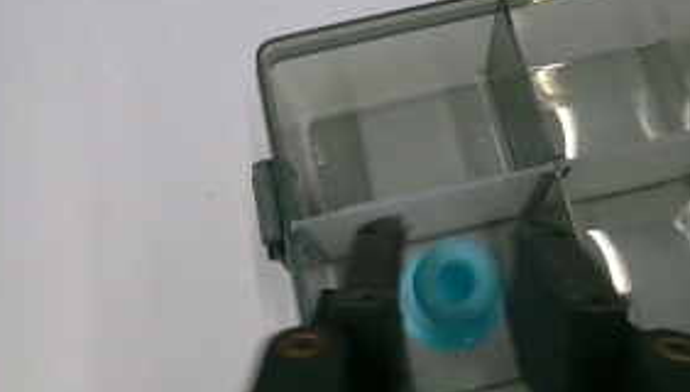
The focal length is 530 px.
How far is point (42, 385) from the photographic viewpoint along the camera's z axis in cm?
16.7

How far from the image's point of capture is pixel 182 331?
16.5 centimetres

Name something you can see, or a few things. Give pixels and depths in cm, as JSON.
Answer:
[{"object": "compartment box", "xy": [292, 62], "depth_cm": 14.2}]

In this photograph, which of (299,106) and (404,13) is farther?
(299,106)

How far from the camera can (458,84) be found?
169 mm

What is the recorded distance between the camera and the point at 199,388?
15.9cm

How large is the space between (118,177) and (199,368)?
69 millimetres

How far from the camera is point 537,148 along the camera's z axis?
128 millimetres

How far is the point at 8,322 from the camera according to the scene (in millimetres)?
175

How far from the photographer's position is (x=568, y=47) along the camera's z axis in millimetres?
158

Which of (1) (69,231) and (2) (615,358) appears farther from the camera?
(1) (69,231)

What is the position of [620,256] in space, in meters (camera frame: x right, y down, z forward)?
(0.081, 0.017, 0.147)

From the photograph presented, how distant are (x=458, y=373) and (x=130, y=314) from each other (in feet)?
0.331

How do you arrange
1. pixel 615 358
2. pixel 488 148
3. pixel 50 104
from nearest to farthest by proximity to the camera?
pixel 615 358, pixel 488 148, pixel 50 104

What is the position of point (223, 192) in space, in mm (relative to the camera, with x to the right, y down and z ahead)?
(-38, -1, 175)

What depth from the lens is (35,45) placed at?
204 mm

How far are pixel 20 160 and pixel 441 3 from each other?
0.488 feet

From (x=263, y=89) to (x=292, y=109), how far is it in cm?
3.1
